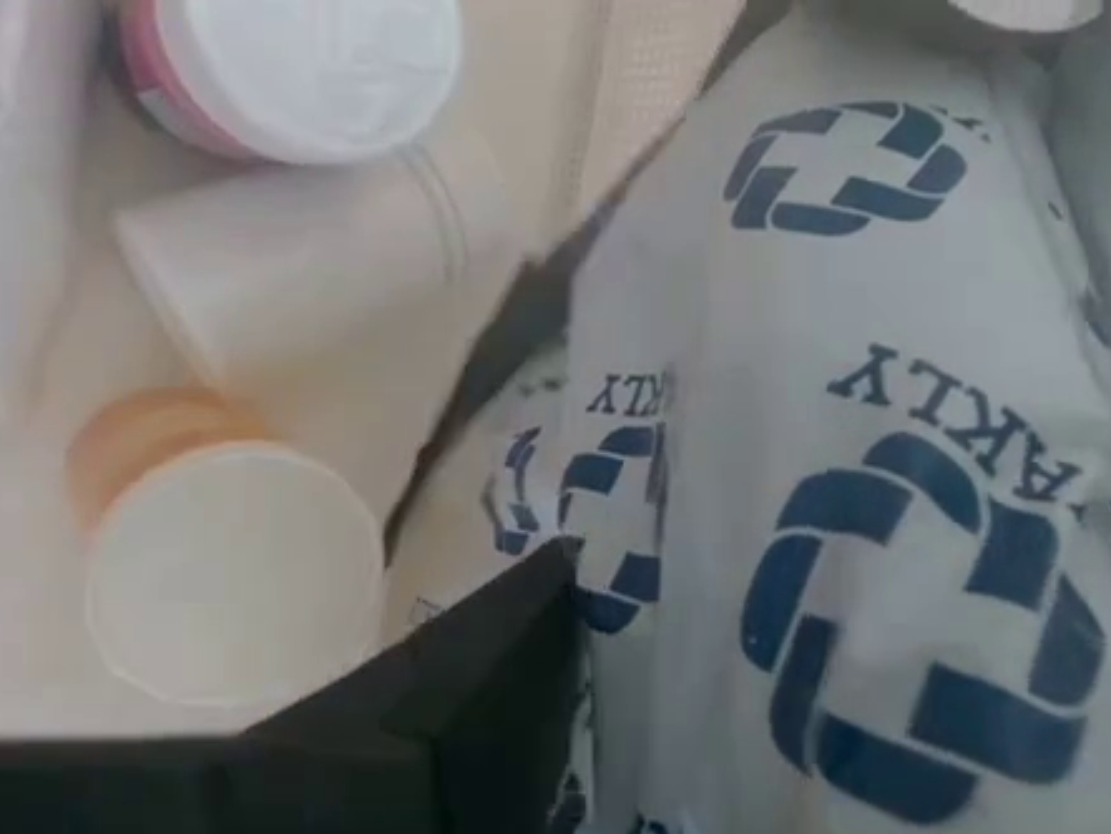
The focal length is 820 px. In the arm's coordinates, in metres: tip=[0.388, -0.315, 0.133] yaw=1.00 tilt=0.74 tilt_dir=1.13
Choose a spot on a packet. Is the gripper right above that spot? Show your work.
Packet: pixel (943, 579)
Going straight down, the gripper lands at: (348, 421)
Gap right in the image ≈ -0.014 m (measured parallel to the ground, though from here the point appears right of the landing spot)
Gap up in the image ≈ 0.018 m (measured parallel to the ground, though from here the point appears below the landing spot)
Image right, in the arm's axes = (cos(yaw), sin(yaw)) = (cos(1.00), sin(1.00)) = (0.540, 0.841)
Image up, in the arm's axes = (-sin(yaw), cos(yaw)) = (-0.841, 0.540)
Move = gap right × image right + gap up × image up = -0.014 × (0.540, 0.841) + 0.018 × (-0.841, 0.540) = (-0.023, -0.002) m
Target = tip + move = (0.388, -0.315) + (-0.023, -0.002) = (0.365, -0.317) m
Length of the move = √((-0.023)² + (-0.002)²) = 0.023 m
Lined up (within 0.02 m)? 0.023 ≥ 0.02, so no
